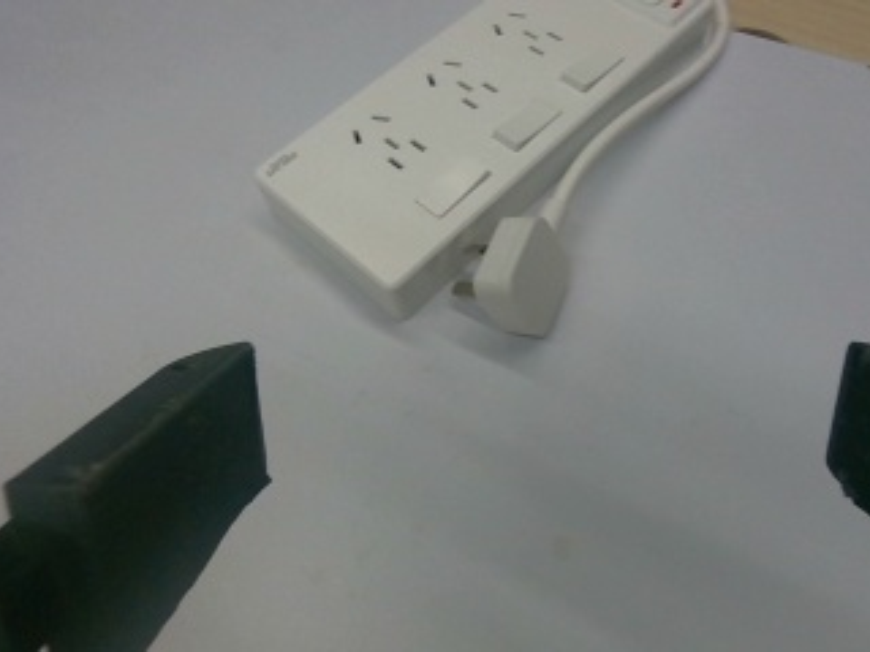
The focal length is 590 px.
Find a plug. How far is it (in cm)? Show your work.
Pixel: (520, 286)
Endpoints: (492, 323), (553, 236)
Apparent span = sqrt((553 - 492)**2 + (323 - 236)**2) = 106 px
True span ~ 3.9 cm
Distance from the camera = focal length * true span / apparent span = 590 * 3.9 / 106 = 21.7 cm
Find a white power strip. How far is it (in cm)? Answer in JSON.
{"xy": [447, 145], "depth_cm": 24.1}
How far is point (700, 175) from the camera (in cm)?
26.0
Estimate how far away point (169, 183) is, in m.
0.272
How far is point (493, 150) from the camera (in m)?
0.239
